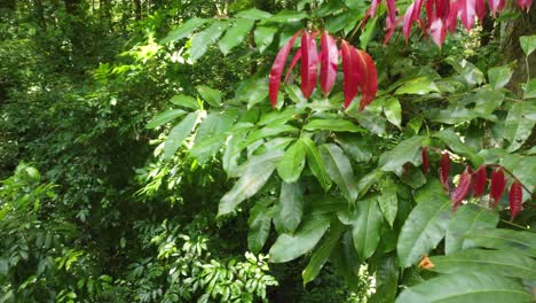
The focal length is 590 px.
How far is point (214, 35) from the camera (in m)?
1.20
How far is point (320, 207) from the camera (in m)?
1.08
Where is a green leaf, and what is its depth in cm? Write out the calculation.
Location: (424, 224)
Edges: (404, 266), (440, 184)
Apparent size = √((440 - 404)² + (266 - 184)²) = 90 px
Physical size ≈ 14.5 cm
Distance from the camera = focal length · physical size / apparent size = 590 · 14.5 / 90 = 95.1 cm
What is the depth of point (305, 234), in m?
1.06
